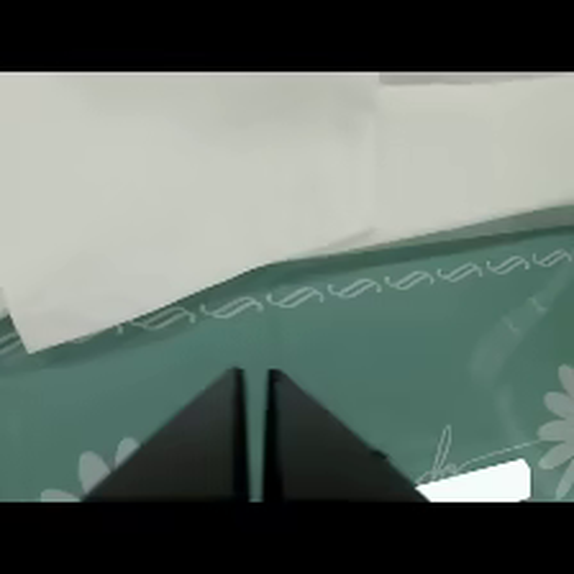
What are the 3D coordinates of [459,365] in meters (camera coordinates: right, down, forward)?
(0.113, 0.040, 0.360)

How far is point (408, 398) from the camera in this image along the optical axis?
1.144ft

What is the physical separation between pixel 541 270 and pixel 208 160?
21.9 centimetres

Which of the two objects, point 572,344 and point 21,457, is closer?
point 21,457

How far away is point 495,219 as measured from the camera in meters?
0.357

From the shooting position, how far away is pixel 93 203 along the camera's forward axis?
269mm

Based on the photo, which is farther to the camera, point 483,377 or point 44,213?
point 483,377

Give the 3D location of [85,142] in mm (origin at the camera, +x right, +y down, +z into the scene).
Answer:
(-78, -67, 265)

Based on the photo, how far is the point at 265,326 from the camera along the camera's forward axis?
12.16 inches

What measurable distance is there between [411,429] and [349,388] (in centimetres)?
5.0

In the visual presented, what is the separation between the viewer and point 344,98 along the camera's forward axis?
308mm

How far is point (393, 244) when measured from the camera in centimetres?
33.2

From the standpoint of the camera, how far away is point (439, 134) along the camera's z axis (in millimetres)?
333

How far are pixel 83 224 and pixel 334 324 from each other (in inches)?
5.37

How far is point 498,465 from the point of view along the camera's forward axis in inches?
15.00

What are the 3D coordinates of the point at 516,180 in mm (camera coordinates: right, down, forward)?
(145, -68, 358)

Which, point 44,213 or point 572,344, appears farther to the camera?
point 572,344

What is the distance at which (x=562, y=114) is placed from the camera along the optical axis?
364mm

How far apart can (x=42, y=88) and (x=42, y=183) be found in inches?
1.53

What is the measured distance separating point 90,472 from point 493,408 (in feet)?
0.778

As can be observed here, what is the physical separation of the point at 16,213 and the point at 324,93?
0.155 meters
